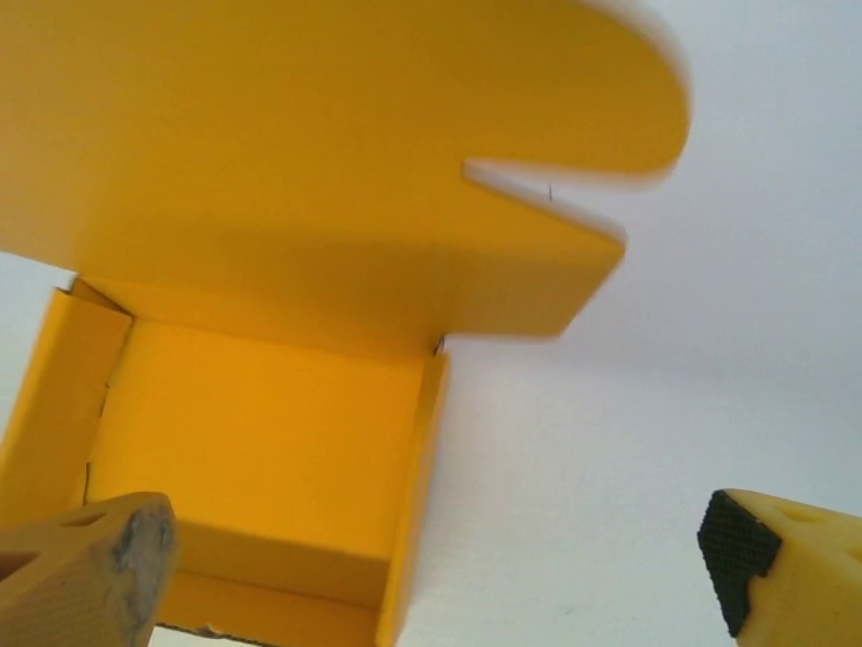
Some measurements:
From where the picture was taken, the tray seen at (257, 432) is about 22.3 centimetres away.
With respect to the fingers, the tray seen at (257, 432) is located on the left.
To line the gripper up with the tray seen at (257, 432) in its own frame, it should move 7.6 centimetres to the left and 6.7 centimetres down.
